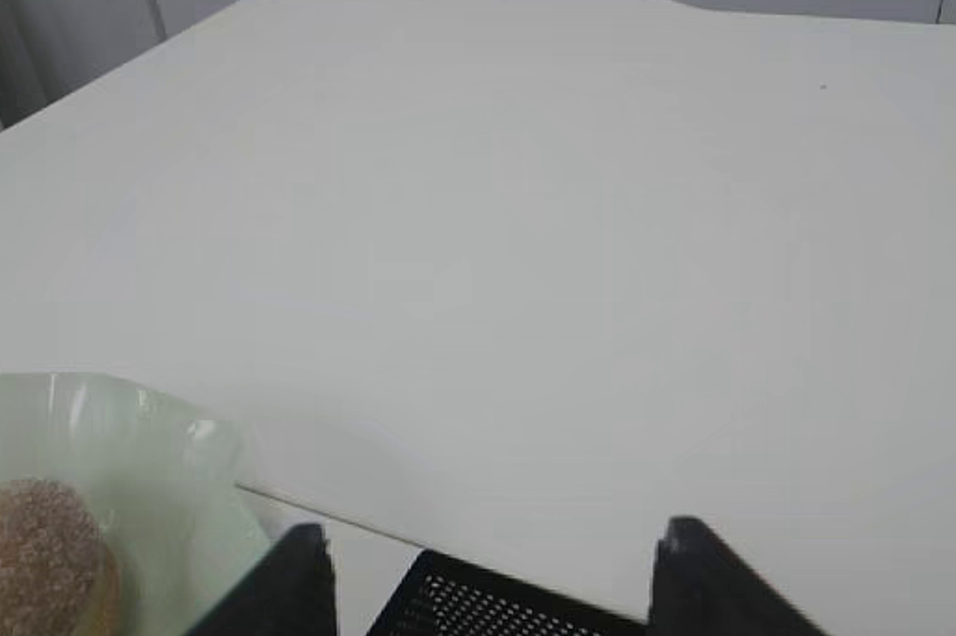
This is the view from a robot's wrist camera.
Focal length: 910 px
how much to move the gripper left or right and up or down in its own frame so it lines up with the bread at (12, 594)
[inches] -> 5.5 in to the left, then 4.1 in down
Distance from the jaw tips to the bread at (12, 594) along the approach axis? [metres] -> 0.123 m
